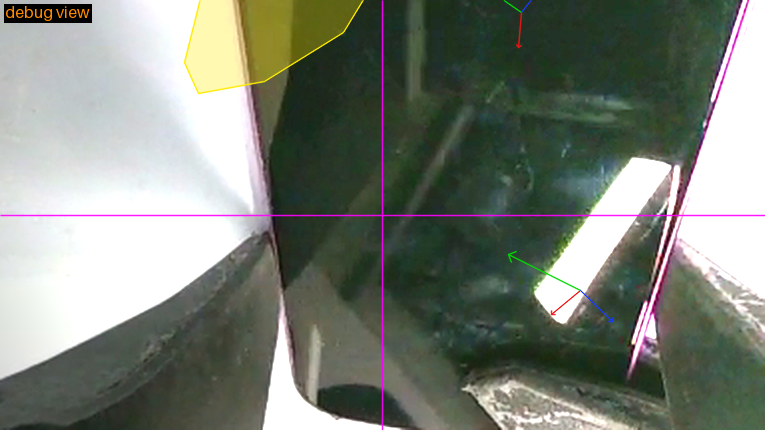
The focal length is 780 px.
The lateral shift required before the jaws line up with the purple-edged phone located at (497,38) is 0.4 cm right.
